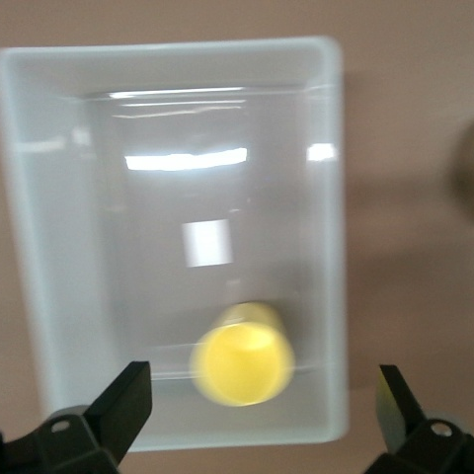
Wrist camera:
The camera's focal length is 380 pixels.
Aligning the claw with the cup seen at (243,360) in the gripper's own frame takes 3.3 cm to the left and 6.5 cm down.
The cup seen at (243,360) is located 19.8 cm from the end effector's fingertips.
